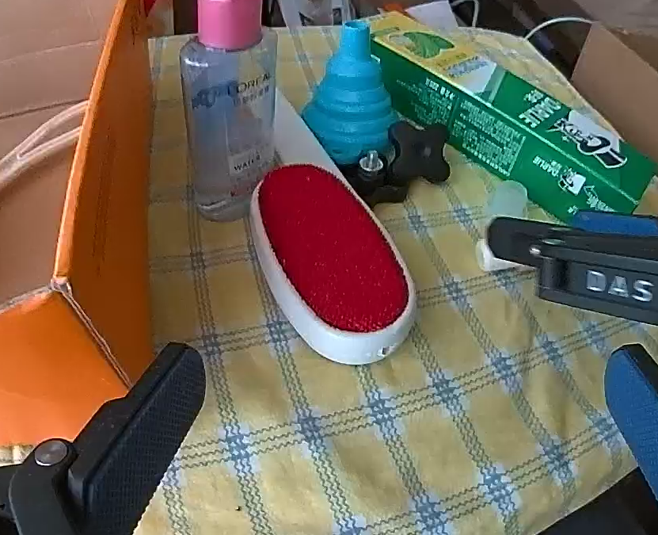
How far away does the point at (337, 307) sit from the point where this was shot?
194mm.
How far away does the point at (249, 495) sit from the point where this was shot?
167mm.
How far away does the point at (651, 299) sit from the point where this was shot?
115mm.
